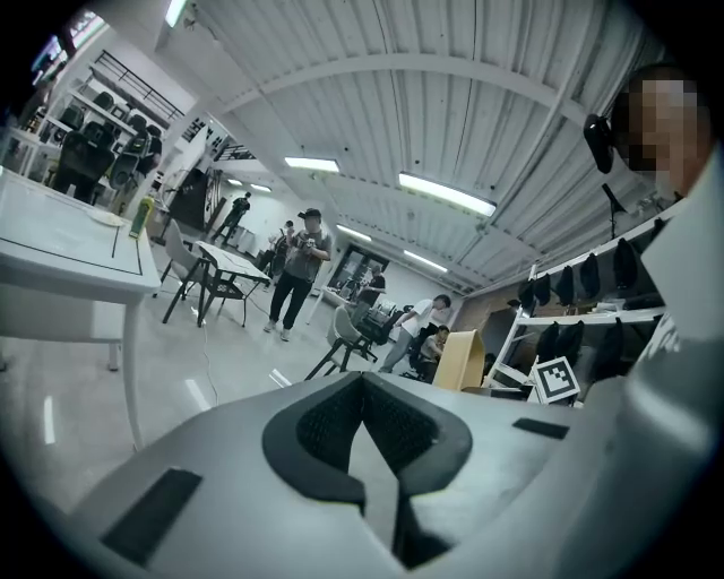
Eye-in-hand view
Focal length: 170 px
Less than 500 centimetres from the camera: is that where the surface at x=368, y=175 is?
Yes.

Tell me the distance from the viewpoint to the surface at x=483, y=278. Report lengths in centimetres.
Approximately 400.3 centimetres.

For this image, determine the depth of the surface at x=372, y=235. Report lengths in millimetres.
About 4852 millimetres from the camera.

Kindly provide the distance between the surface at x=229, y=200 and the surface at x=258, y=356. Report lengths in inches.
Close to 242.3 inches.

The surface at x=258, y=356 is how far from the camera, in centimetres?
Its depth is about 146.1 centimetres.

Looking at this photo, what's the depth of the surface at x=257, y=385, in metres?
Roughly 1.120 metres.

